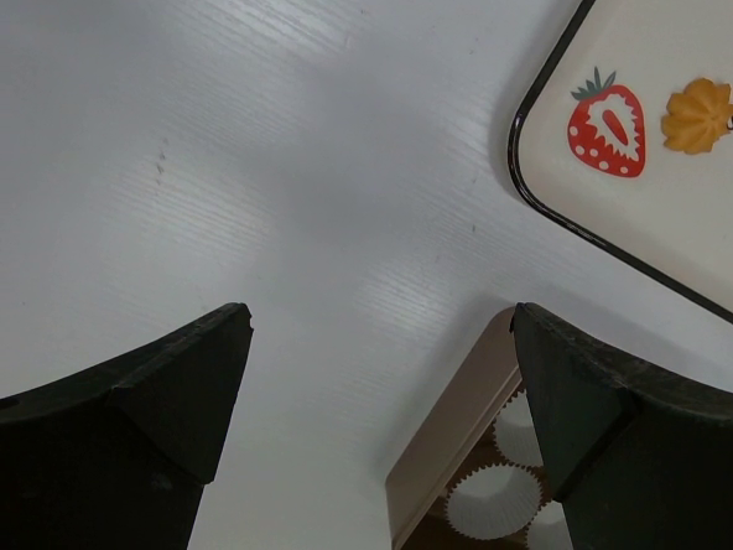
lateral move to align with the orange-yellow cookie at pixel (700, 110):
0.182 m right
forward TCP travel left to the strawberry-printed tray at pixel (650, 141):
0.153 m
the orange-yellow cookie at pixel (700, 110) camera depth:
0.281 m
